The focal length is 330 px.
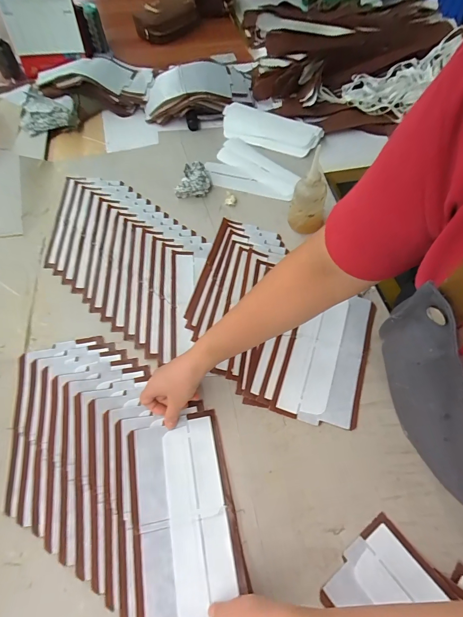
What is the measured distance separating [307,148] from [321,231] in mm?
522

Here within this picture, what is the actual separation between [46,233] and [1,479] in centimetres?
44.6

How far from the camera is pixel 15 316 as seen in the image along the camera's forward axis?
1.835 ft

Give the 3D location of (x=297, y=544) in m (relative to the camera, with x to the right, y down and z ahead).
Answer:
(0.082, 0.295, 0.393)

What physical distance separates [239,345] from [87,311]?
308 mm

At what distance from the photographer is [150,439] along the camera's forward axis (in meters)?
0.45

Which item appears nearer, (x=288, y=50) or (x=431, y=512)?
(x=431, y=512)

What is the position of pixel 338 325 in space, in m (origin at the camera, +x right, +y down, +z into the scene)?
(0.177, 0.029, 0.535)

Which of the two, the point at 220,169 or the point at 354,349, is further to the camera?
the point at 220,169

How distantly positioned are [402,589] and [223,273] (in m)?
0.50

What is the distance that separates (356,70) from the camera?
87.8cm

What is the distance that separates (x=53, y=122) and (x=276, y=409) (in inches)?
33.31

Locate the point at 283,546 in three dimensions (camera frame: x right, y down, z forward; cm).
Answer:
(6.5, 29.7, 39.2)

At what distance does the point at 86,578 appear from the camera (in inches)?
14.52

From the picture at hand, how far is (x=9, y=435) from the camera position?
0.46 meters

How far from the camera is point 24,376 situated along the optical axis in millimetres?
506

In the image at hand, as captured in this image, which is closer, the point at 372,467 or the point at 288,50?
the point at 372,467

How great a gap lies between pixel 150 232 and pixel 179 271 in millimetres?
118

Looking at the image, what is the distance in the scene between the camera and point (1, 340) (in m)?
0.53

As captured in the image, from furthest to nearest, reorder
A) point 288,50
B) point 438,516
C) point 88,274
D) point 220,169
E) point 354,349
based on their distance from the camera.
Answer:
point 288,50, point 220,169, point 88,274, point 354,349, point 438,516

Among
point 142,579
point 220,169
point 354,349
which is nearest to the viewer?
point 142,579

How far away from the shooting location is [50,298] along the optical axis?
58.3 cm

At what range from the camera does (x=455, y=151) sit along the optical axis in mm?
182
